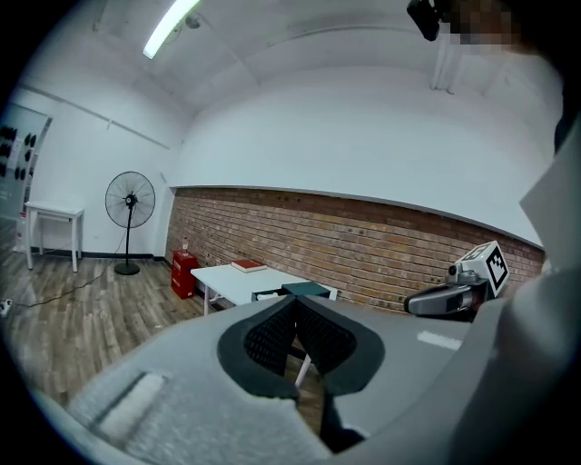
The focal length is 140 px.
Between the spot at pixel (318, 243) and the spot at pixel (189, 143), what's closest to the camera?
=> That would be the spot at pixel (318, 243).
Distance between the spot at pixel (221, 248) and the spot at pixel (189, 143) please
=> The distance is about 84.6 inches.
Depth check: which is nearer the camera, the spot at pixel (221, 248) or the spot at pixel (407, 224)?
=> The spot at pixel (407, 224) is closer to the camera.
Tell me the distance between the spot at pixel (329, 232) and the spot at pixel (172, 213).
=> Close to 108.6 inches.
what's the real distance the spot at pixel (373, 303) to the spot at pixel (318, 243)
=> I get 24.0 inches.
